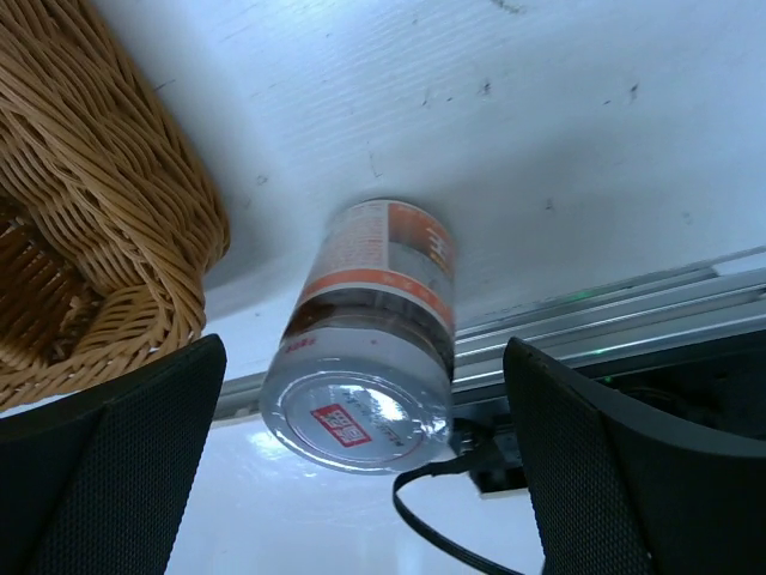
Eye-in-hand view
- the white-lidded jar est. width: 5.5 cm
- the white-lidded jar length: 10.4 cm
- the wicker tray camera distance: 14.9 cm
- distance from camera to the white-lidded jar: 13.7 cm
